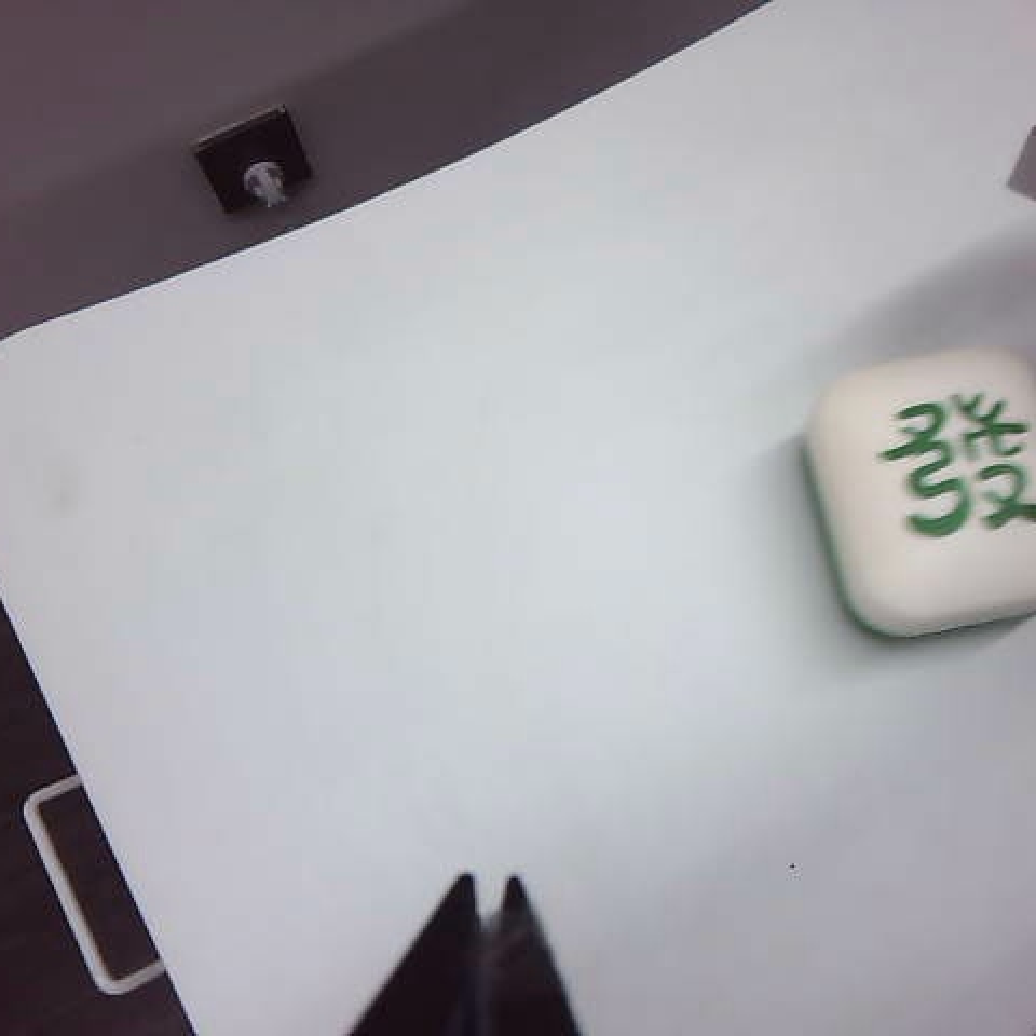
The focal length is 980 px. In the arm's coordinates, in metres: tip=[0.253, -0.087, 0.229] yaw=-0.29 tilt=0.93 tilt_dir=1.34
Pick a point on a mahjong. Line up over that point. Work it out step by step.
Mahjong: pixel (950, 493)
Spot straight below the gripper: (606, 948)
Error right in the image ~ 0.125 m
Error up in the image ~ 0.153 m
Image right, in the arm's axes = (cos(yaw), sin(yaw)) = (cos(-0.29), sin(-0.29)) = (0.958, -0.286)
Image up, in the arm's axes = (-sin(yaw), cos(yaw)) = (0.286, 0.958)
Move = error right * image right + error up * image up = 0.125 * (0.958, -0.286) + 0.153 * (0.286, 0.958) = (0.164, 0.111) m
New position = tip + move = (0.253, -0.087) + (0.164, 0.111) = (0.417, 0.024) m
Length of the move = sqrt(0.164**2 + 0.111**2) = 0.198 m
Lined up before the move (within 0.02 m)? 0.198 >= 0.02, so no
